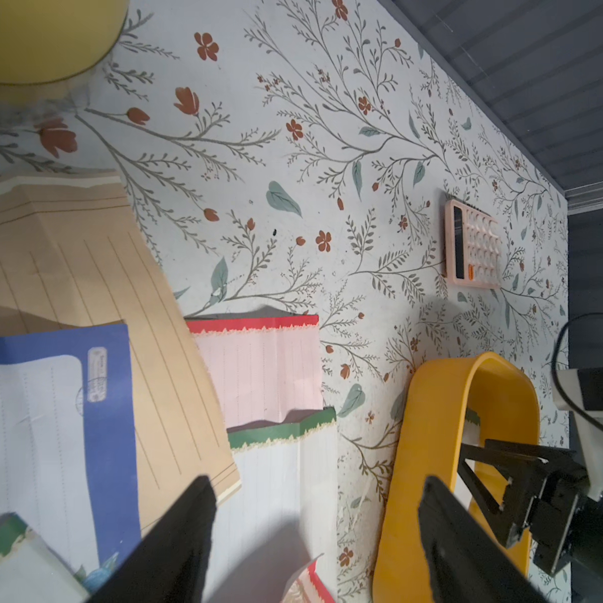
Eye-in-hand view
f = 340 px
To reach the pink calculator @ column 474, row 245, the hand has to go right.
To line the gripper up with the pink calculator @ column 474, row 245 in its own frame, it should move 18.6 cm right and 3.5 cm down.
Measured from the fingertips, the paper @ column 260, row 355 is 13.4 cm away.
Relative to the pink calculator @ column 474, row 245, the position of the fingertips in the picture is lower.
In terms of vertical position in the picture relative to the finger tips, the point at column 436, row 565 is further down.
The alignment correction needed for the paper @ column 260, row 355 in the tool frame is 3.6 cm left and 4.2 cm down.
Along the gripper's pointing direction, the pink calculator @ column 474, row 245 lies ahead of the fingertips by 31.5 cm.
